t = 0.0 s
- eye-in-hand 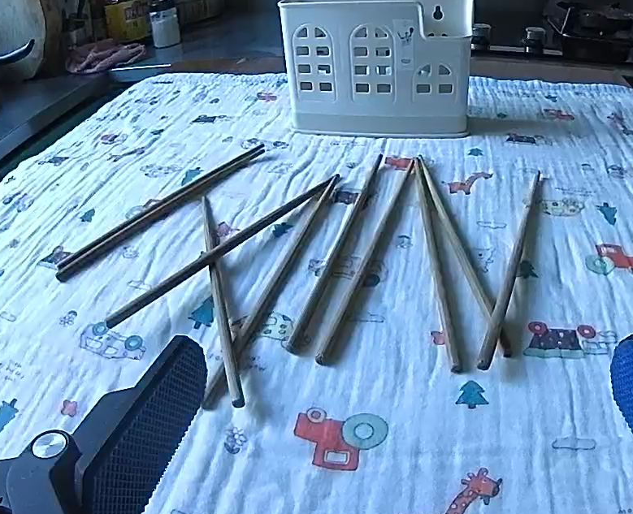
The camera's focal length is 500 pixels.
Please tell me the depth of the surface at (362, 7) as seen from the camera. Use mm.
428 mm.
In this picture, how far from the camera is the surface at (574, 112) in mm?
524 mm.
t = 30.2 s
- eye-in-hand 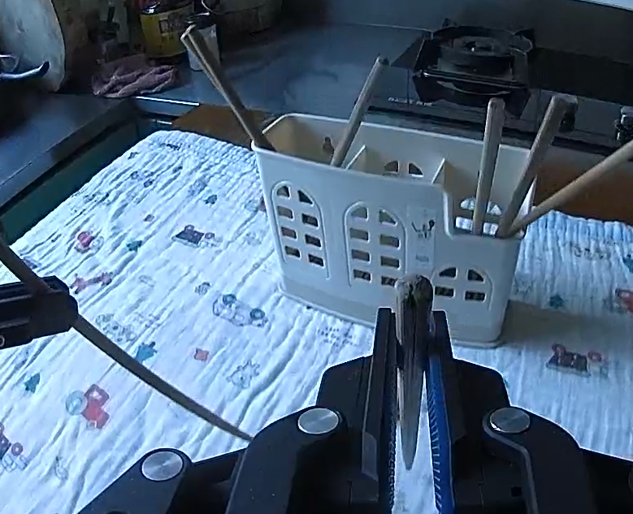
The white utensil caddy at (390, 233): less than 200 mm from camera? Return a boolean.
False
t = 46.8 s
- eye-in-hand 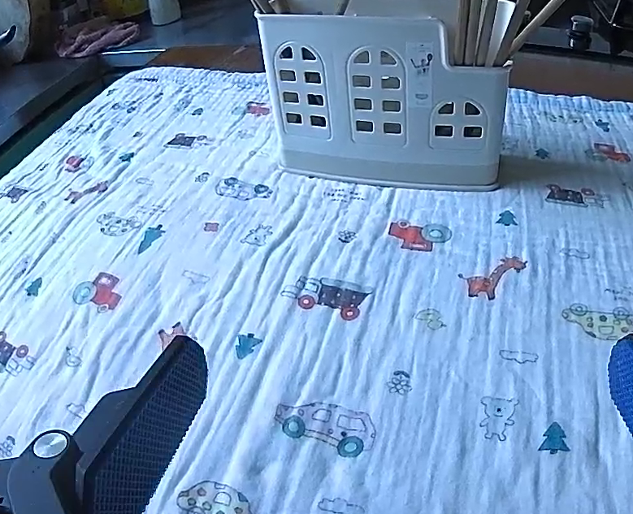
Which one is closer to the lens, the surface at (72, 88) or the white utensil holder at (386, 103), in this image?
The white utensil holder at (386, 103).
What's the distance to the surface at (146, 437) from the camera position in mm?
83 mm.
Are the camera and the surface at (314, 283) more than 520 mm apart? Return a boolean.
False
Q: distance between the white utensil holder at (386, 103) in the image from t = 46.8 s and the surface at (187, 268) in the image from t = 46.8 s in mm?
190 mm.
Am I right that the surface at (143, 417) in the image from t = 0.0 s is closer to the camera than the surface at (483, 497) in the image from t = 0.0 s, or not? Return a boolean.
True
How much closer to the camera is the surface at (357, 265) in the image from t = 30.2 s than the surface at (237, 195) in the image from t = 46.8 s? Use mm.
57 mm.
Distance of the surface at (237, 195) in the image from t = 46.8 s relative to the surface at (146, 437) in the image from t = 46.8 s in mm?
349 mm.
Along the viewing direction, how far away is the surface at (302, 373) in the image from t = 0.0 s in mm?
273 mm.
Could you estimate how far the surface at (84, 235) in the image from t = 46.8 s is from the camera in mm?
402 mm.
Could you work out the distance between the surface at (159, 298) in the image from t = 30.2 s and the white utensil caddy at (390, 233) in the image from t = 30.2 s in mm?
232 mm.
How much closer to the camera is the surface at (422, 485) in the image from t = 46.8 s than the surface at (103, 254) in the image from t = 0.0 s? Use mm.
162 mm.
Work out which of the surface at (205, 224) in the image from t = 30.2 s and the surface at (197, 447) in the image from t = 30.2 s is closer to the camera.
The surface at (197, 447) in the image from t = 30.2 s.
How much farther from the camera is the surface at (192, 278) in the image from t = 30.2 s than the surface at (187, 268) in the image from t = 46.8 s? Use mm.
104 mm.
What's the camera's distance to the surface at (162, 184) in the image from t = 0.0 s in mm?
467 mm.
